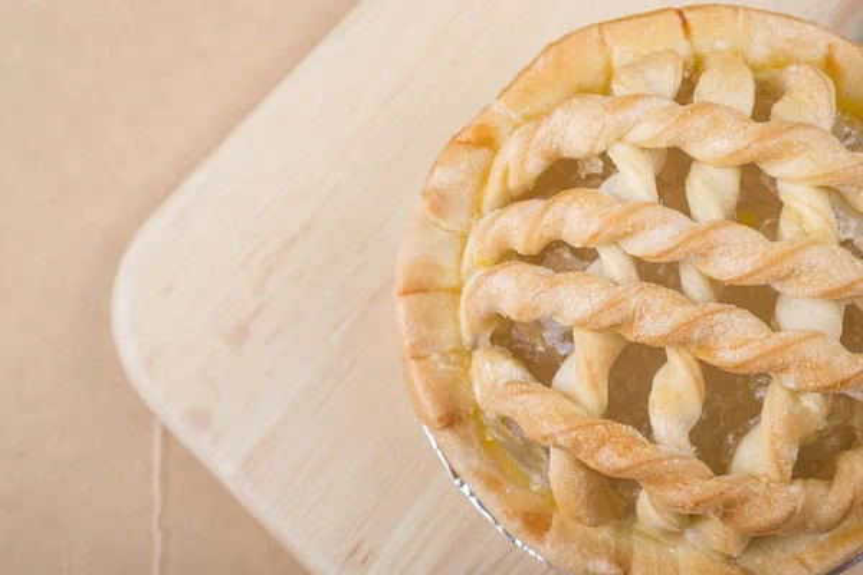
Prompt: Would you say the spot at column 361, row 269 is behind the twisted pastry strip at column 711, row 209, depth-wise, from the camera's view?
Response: yes

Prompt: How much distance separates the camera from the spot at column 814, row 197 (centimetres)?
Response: ~33 cm

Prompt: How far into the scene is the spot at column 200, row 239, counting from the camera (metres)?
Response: ~0.43 m

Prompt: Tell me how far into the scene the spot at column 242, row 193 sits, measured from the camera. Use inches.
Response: ~17 in

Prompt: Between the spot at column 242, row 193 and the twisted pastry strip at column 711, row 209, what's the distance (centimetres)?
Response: ~16 cm

